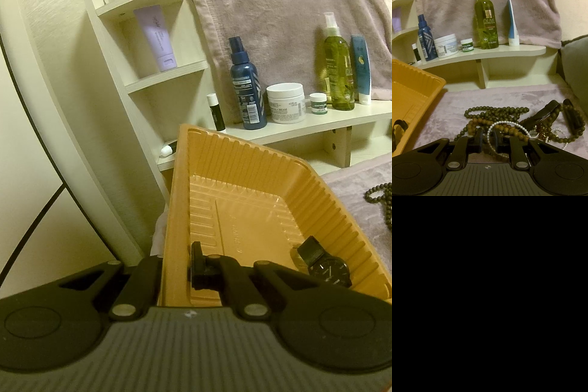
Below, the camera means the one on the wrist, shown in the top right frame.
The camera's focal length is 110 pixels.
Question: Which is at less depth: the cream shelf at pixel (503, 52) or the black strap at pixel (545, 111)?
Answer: The black strap.

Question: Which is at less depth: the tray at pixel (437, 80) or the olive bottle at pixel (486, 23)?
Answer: The olive bottle.

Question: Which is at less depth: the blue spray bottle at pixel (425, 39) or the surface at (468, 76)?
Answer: The blue spray bottle at pixel (425, 39).

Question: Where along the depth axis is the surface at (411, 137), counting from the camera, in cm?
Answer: 18.9 cm.

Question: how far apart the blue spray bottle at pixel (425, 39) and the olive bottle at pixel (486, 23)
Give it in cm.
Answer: 17.6 cm.

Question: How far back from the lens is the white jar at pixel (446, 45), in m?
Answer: 0.265 m.

